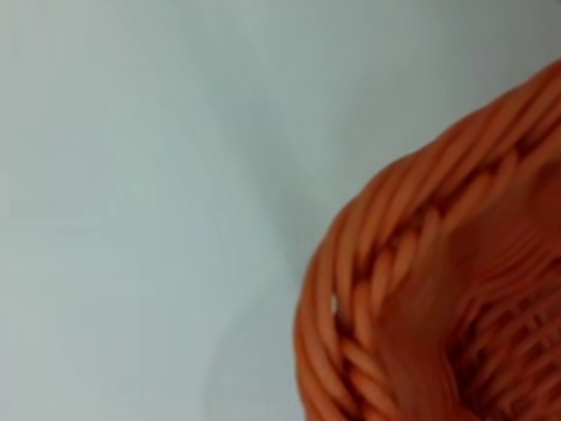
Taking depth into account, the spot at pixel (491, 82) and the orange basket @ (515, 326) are 68 mm apart.
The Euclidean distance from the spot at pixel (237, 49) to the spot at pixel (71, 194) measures 62 mm.
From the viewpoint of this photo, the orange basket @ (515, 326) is 221 mm away.
